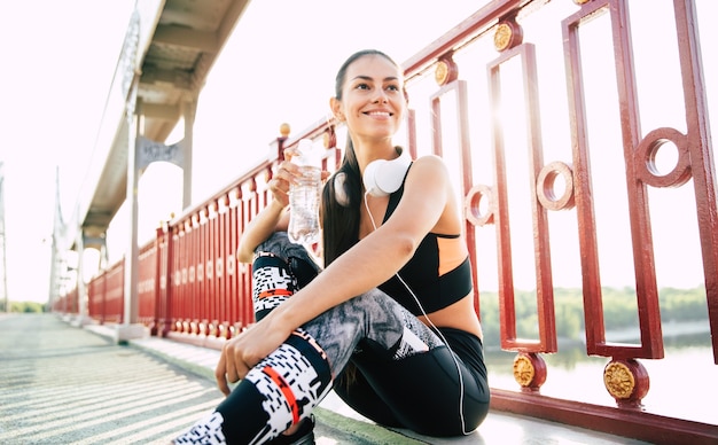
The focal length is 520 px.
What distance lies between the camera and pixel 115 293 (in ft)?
42.7

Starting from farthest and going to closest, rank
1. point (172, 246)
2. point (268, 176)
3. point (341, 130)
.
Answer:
point (172, 246) → point (268, 176) → point (341, 130)

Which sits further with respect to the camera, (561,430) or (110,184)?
(110,184)

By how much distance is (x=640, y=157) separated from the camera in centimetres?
125

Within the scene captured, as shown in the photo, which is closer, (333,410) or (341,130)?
(333,410)

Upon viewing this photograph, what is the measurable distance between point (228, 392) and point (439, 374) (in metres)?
0.49

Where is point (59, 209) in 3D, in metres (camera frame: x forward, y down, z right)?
(33.91, -0.86, -19.64)

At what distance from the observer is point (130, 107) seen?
753cm

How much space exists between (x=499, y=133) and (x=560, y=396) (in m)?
0.86

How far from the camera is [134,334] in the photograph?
20.7 feet

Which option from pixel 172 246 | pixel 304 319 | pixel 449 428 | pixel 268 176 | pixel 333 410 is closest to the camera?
pixel 304 319

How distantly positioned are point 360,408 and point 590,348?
694 mm

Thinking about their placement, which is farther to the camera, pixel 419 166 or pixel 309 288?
pixel 419 166

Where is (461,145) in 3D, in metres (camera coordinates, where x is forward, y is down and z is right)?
(1.89, -0.28, 0.37)

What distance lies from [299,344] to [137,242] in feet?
21.2

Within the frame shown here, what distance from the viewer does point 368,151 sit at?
70.2 inches

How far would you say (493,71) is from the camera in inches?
70.6

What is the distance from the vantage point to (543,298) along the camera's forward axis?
60.7 inches

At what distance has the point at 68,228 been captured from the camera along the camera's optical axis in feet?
87.2

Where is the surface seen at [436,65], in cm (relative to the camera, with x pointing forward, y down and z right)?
(206, -62, 31)

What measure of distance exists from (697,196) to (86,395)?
2703 millimetres

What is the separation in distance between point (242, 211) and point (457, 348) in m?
3.06

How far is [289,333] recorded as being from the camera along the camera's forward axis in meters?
1.08
